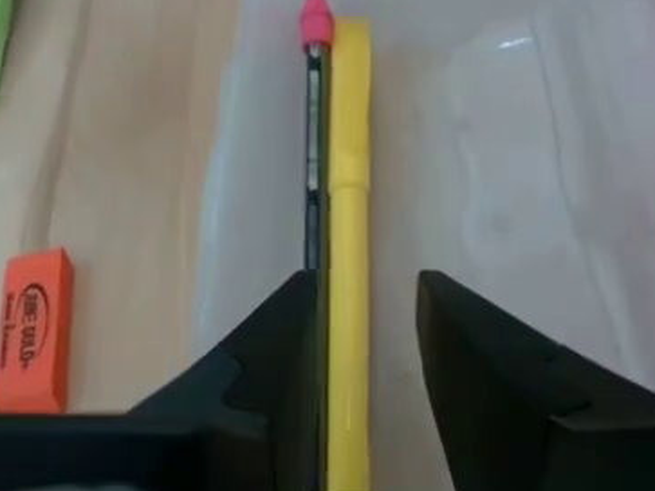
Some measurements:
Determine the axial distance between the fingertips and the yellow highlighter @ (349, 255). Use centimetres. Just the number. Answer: 4.1
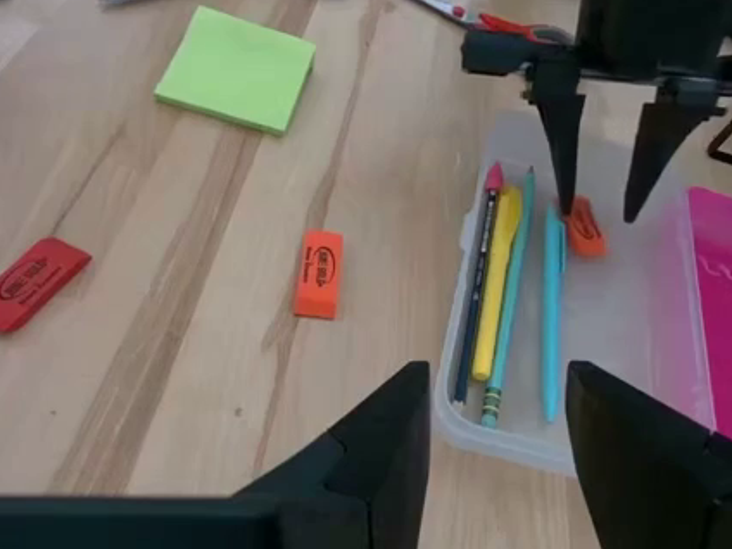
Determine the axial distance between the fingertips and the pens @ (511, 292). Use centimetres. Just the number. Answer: 19.4
